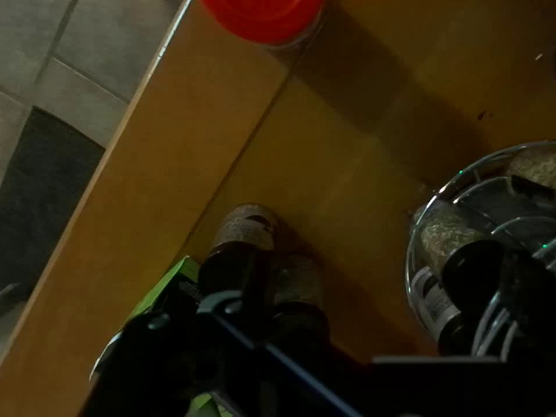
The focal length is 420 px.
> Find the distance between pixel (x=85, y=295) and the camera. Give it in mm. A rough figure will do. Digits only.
371
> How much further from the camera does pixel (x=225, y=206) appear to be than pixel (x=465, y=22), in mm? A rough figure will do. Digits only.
54
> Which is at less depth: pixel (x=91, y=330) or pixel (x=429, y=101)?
pixel (x=429, y=101)
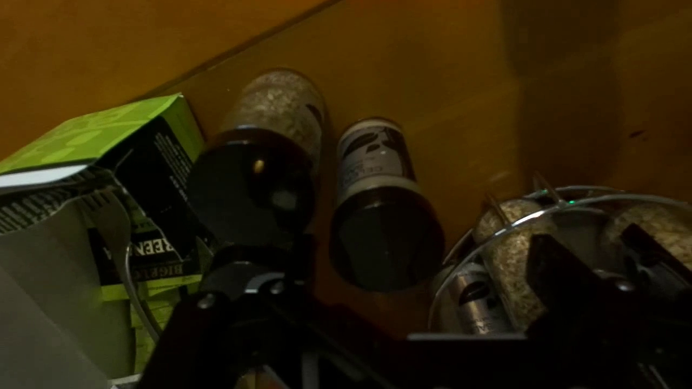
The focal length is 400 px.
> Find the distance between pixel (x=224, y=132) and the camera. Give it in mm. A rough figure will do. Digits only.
142
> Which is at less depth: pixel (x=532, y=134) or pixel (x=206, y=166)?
pixel (x=206, y=166)
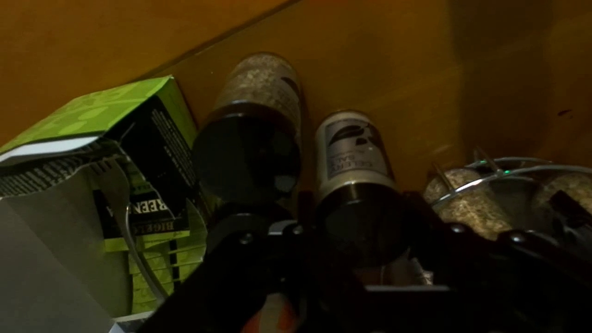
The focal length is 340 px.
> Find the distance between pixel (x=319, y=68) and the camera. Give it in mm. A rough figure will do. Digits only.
205
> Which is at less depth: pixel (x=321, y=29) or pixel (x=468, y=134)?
pixel (x=321, y=29)
